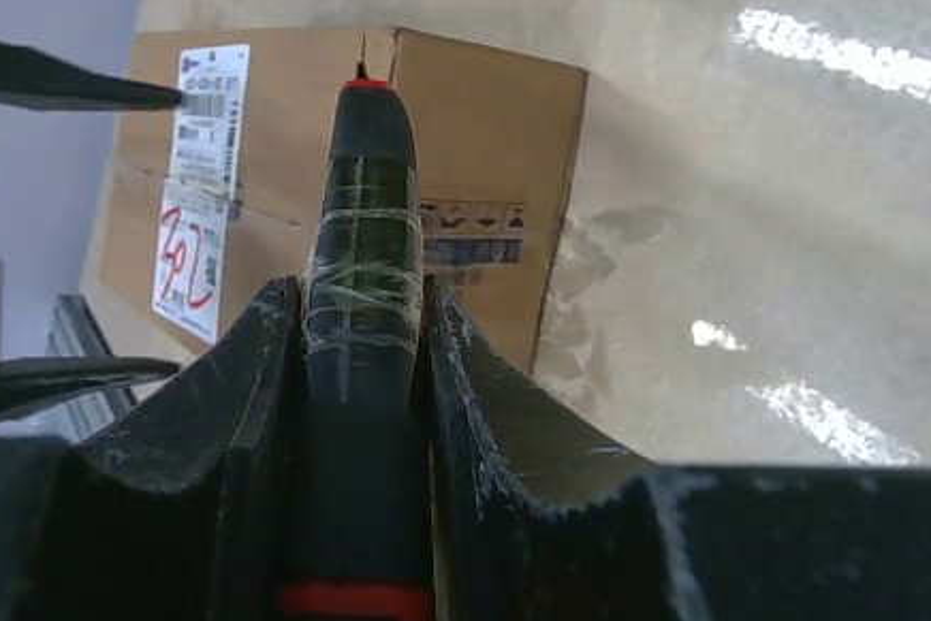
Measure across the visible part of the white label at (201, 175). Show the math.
Real span ≈ 12.7 cm
Opposite edges: (181, 325), (218, 48)
Span in pixels = sqrt((218 - 181)^2 + (325 - 48)^2) = 279 px
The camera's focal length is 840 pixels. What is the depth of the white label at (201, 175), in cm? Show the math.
Distance = focal length * real span / span in pixels = 840 * 12.7 / 279 = 38.2 cm
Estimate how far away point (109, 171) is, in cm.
80.2
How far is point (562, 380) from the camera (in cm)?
32.2
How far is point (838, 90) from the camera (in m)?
0.246
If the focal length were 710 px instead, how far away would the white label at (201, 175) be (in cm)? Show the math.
Distance = focal length * real span / span in pixels = 710 * 12.7 / 279 = 32.3 cm
